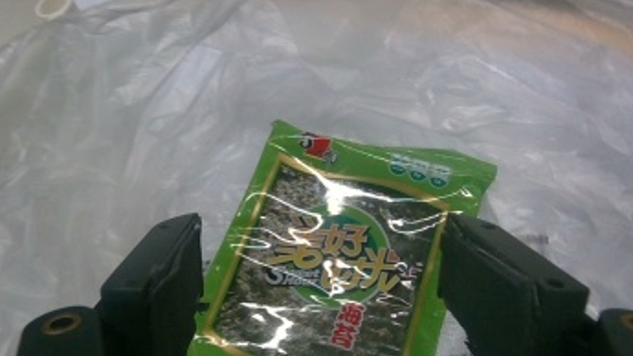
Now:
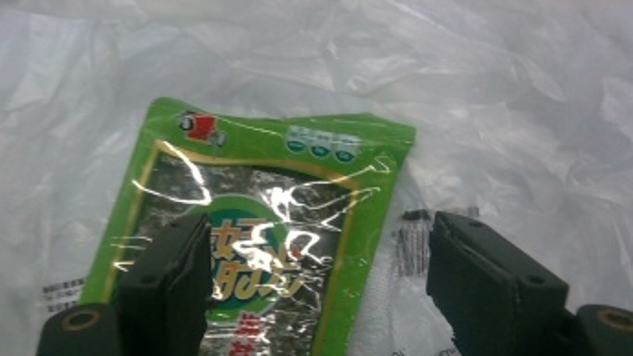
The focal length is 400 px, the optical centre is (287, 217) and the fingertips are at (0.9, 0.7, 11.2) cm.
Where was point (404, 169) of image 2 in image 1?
[484, 199]
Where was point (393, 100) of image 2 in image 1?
[477, 141]
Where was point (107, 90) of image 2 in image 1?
[228, 109]
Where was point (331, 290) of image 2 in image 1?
[422, 290]
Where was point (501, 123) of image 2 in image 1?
[573, 168]
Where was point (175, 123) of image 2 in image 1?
[296, 141]
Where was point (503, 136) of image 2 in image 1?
[574, 178]
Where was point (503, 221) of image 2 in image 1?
[569, 249]
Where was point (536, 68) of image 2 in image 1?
[605, 126]
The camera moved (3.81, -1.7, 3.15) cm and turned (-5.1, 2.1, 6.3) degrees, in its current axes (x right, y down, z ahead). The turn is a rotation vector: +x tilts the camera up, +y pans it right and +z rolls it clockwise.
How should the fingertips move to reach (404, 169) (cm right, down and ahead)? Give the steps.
Match in image 1: (484, 199)
Lens distortion: small
Without the rotation = (484, 199) rotated by (5.1, -2.1, -6.3) degrees = (463, 143)
Parallax in x = 463 - 404 = 59 px
Pixels from centre = 463 - 287 = 176 px
Depth = (focal length * move right - pixels from centre * move ahead) / parallax = (400 * 3.81 - 176 * 3.15) / 59 = (1524 - 554.4) / 59 = 969.6 / 59 = 16.4 cm
Right of the camera = (x - centre x) * depth / focal length = (404 - 287) * 16.4 / 400 = 4.8 cm
Down from the camera = (y - centre y) * depth / focal length = (169 - 217) * 16.4 / 400 = -2.0 cm
Offset = (right, down, depth) - fingertips = (4.8, -2.0, 16.4) - (0.9, 0.7, 11.2) = (3.9, -2.7, 5.2) cm
Between the fingers? no
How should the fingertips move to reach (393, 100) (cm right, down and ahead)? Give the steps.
Match in image 1: (477, 141)
Lens distortion: small
Without the rotation = (477, 141) rotated by (5.1, -2.1, -6.3) degrees = (452, 85)
Parallax in x = 452 - 393 = 59 px
Pixels from centre = 452 - 287 = 165 px
Depth = (focal length * move right - pixels from centre * move ahead) / parallax = (400 * 3.81 - 165 * 3.15) / 59 = (1524 - 519.75) / 59 = 1004.25 / 59 = 17.0 cm
Right of the camera = (x - centre x) * depth / focal length = (393 - 287) * 17.0 / 400 = 4.5 cm
Down from the camera = (y - centre y) * depth / focal length = (100 - 217) * 17.0 / 400 = -5.0 cm
Offset = (right, down, depth) - fingertips = (4.5, -5.0, 17.0) - (0.9, 0.7, 11.2) = (3.6, -5.7, 5.8) cm
Between the fingers? no
